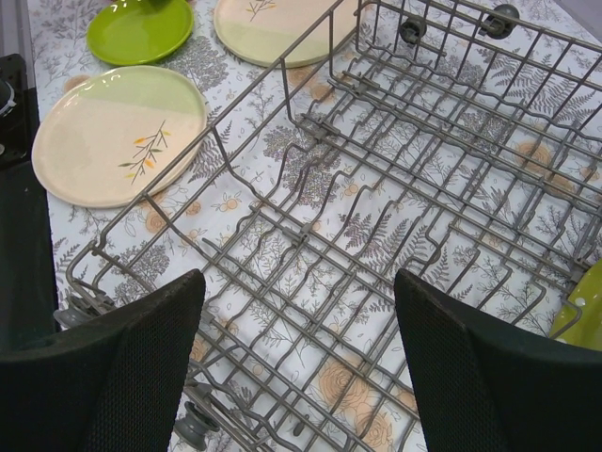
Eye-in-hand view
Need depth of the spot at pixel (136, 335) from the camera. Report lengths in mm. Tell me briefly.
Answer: The camera is 89 mm from the spot at pixel (136, 335).
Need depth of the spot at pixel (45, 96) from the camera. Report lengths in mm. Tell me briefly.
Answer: The camera is 487 mm from the spot at pixel (45, 96).
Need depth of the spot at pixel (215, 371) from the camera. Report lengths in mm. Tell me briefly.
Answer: The camera is 327 mm from the spot at pixel (215, 371).
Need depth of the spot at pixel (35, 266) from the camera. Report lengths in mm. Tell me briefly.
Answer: The camera is 385 mm from the spot at pixel (35, 266).
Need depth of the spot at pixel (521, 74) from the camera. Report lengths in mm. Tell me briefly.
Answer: The camera is 449 mm from the spot at pixel (521, 74).
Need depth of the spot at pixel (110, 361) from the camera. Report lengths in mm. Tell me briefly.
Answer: The camera is 77 mm from the spot at pixel (110, 361).
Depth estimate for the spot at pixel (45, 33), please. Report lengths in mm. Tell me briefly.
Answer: It's roughly 541 mm from the lens.
